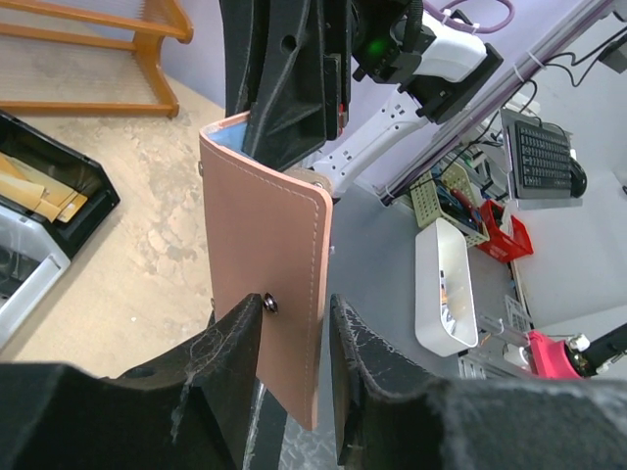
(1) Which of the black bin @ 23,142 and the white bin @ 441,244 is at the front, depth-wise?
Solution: The black bin.
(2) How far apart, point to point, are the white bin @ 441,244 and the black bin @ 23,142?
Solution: 83.9 cm.
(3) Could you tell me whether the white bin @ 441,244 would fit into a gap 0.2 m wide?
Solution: Yes.
